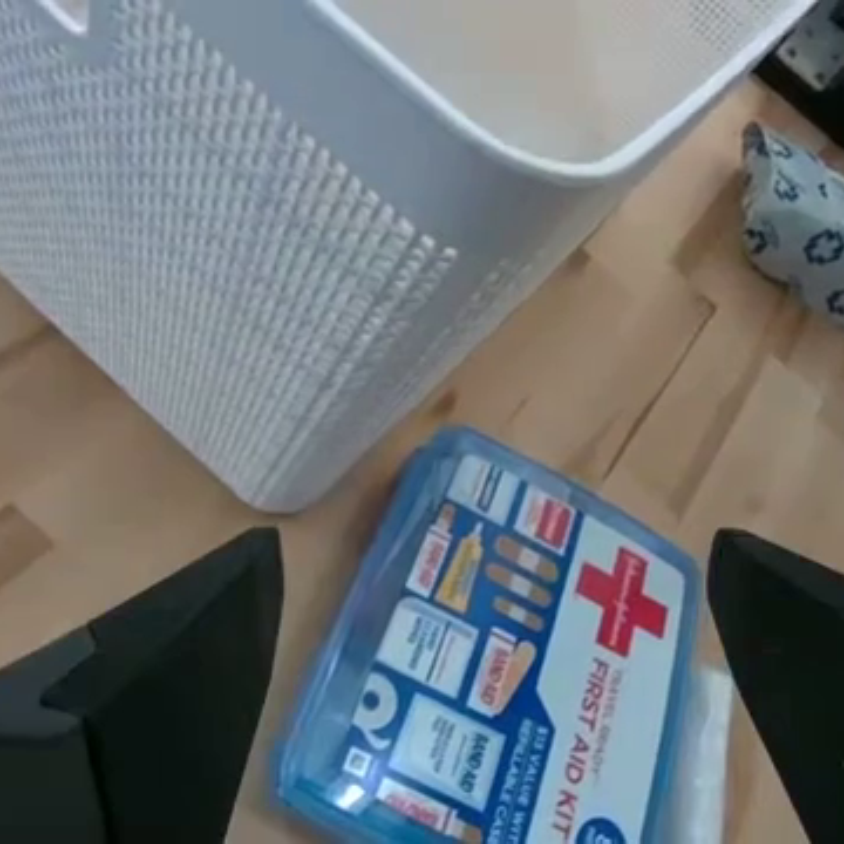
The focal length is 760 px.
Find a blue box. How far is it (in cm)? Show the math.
Position in the image: (484, 730)
Opposite edges: (345, 606), (675, 757)
Size in pixels = √((675 - 345)² + (757 - 606)²) = 363 px
True size ≈ 13.9 cm
Depth = focal length × true size / size in pixels = 760 × 13.9 / 363 = 29.1 cm
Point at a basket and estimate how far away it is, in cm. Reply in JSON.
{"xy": [275, 186], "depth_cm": 17.1}
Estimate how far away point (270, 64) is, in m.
0.150
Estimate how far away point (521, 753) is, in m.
0.267
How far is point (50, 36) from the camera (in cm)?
19.0
